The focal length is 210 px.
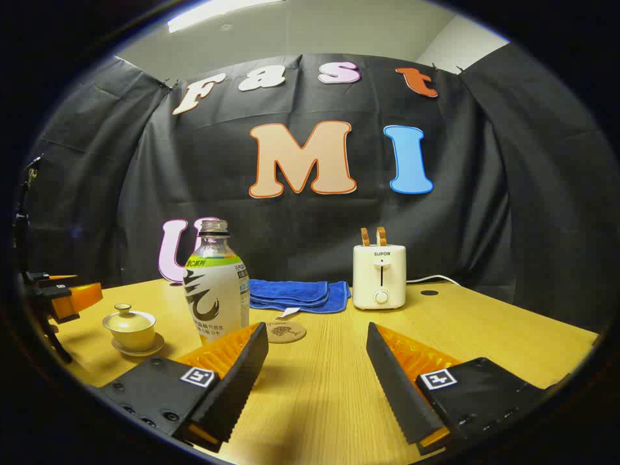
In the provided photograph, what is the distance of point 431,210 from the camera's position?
0.63m

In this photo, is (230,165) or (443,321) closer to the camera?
(443,321)

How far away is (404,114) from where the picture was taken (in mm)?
646

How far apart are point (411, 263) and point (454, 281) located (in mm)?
196

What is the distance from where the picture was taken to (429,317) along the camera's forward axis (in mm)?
365

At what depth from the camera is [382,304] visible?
44.2 centimetres

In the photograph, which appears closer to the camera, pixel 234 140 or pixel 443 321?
pixel 443 321

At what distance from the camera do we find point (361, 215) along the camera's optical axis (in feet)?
2.25

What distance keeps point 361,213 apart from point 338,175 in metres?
0.17

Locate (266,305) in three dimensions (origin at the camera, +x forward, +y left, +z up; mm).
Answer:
(518, 120, -223)

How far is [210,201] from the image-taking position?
2.299 ft

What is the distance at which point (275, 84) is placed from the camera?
0.72 m

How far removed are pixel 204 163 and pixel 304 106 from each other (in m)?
0.48

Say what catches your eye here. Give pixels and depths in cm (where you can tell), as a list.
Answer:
- wooden table (491, 329)
- water bottle (217, 287)
- pale lidded teacup (130, 325)
- folded blue towel (297, 294): 57.2 cm
- round cork coaster (285, 332): 35.9 cm
- white toaster (380, 275): 44.5 cm

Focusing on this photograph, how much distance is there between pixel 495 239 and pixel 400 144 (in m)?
0.55

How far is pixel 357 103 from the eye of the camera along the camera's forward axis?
26.61 inches

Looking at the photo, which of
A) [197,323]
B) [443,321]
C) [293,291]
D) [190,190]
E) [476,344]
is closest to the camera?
[197,323]

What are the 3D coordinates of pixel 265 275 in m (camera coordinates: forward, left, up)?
(0.710, 0.159, -0.172)
